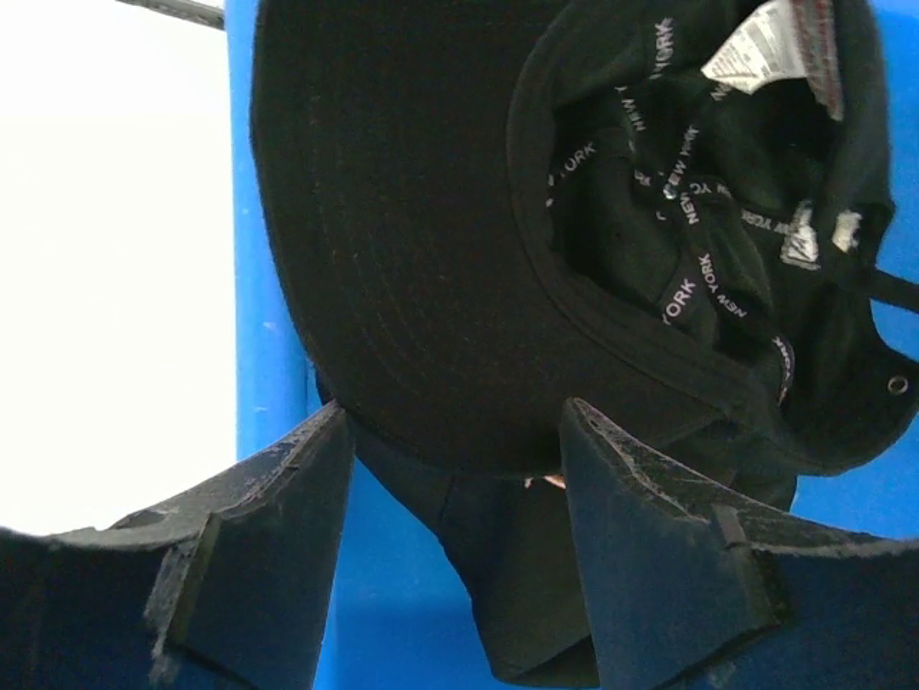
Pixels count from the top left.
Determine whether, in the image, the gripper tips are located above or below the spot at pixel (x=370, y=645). Above.
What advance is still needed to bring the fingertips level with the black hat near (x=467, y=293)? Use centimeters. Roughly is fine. 3cm.
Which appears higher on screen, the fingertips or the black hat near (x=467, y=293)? The black hat near (x=467, y=293).
